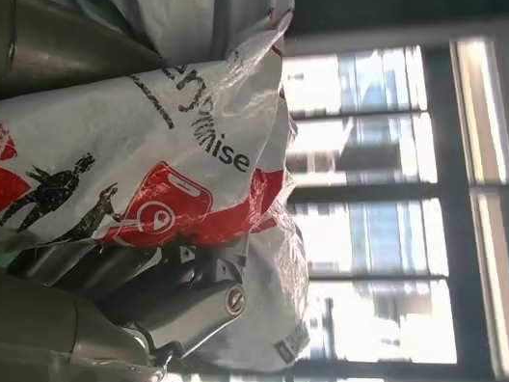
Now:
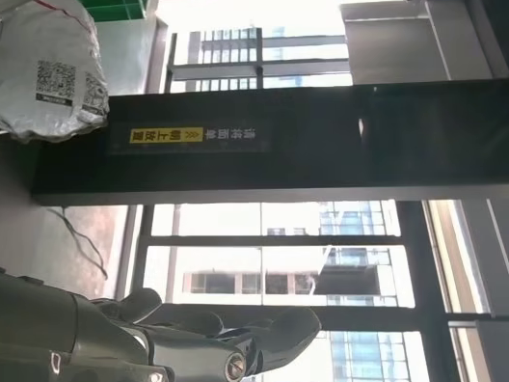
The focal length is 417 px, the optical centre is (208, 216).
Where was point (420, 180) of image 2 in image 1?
[452, 17]
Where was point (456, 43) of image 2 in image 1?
out of view
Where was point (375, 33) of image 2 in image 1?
out of view
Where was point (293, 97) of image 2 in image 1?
out of view
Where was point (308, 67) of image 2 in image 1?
out of view
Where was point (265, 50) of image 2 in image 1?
out of view
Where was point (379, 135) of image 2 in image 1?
out of view
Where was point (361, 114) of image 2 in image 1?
out of view
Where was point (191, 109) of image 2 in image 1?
out of view
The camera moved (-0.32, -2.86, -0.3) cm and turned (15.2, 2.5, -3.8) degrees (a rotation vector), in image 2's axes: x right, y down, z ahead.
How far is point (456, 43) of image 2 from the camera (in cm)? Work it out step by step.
Same point in image 1: out of view, so can't triangulate
Estimated depth ≈ 336.1 cm
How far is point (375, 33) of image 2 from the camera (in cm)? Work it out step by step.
Same point in image 1: out of view, so can't triangulate
Estimated depth ≈ 367.0 cm
